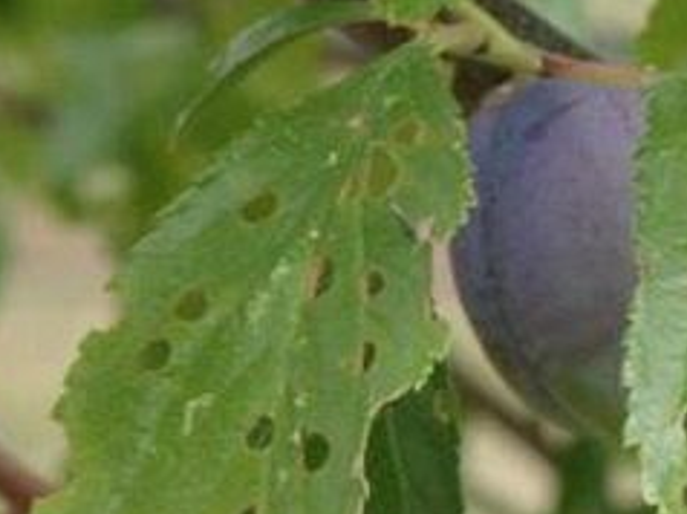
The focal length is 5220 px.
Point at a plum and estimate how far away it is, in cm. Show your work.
Pixel: (555, 244)
Endpoints: (552, 82), (558, 423)
Apparent size = √((558 - 552)² + (423 - 82)²) = 341 px
Actual size ≈ 3.9 cm
Distance from the camera = focal length × actual size / apparent size = 5220 × 3.9 / 341 = 59.7 cm
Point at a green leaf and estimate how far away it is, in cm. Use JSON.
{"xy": [241, 431], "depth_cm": 55.6}
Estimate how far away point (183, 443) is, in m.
0.560
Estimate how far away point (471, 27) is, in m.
0.582
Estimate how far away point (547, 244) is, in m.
0.599
